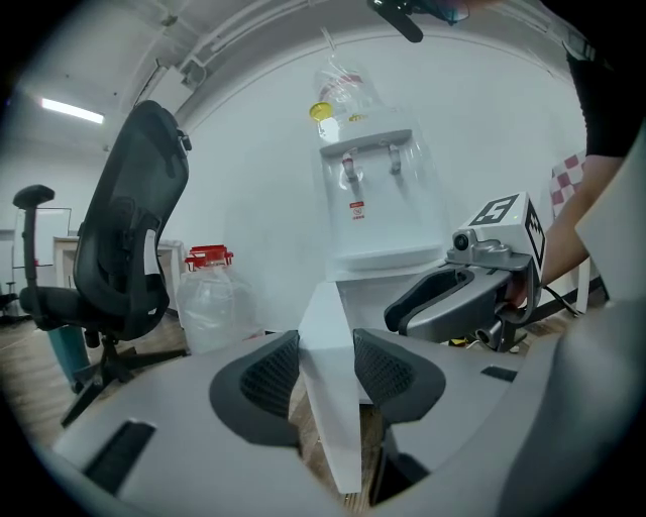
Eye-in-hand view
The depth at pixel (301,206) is 687 mm.
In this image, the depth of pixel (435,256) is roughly 277 mm.
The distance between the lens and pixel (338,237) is 365 mm.
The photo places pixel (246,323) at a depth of 381 mm.
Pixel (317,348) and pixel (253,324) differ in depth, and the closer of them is pixel (317,348).
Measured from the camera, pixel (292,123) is 696 mm away.
